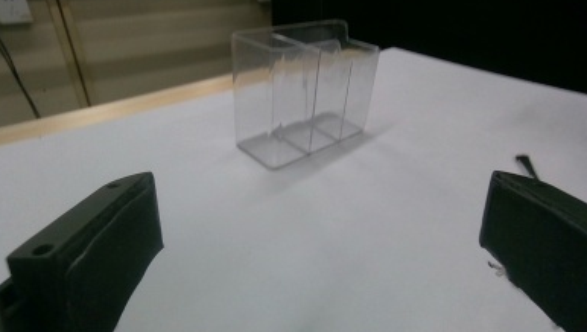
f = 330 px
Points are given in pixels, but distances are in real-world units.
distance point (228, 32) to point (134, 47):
49cm
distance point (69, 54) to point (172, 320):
139cm
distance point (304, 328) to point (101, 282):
13cm
